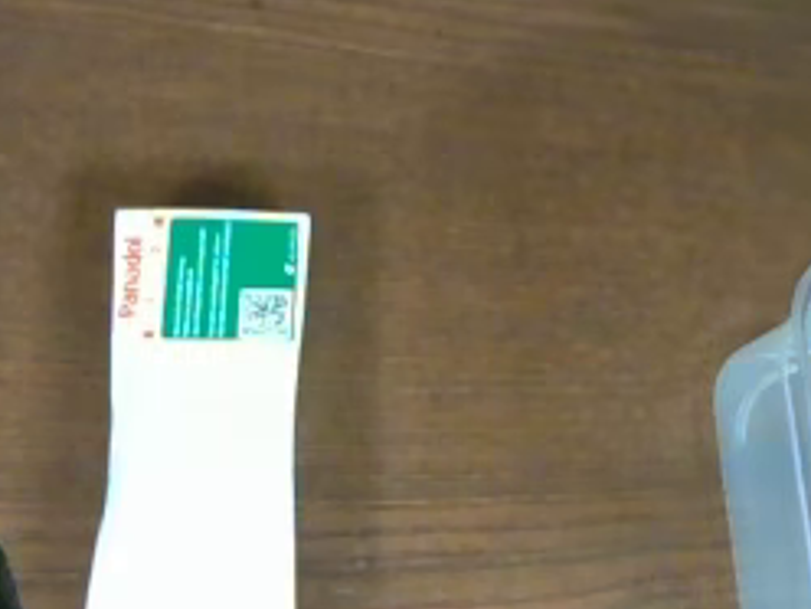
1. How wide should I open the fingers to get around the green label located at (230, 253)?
approximately 3.3 cm
